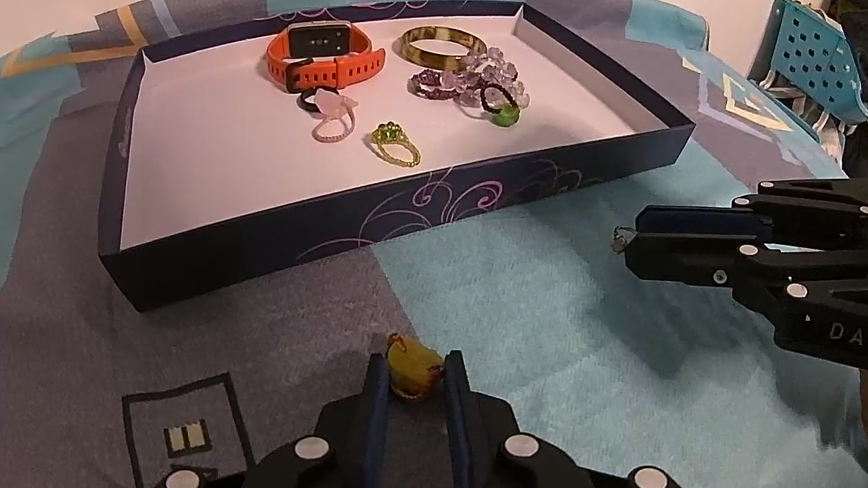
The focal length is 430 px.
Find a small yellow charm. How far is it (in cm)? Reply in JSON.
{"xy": [411, 368], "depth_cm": 12.3}
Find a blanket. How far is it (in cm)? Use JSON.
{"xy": [533, 310], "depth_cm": 15.1}
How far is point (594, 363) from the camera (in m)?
0.138
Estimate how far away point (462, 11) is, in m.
0.288
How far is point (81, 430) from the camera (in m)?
0.099
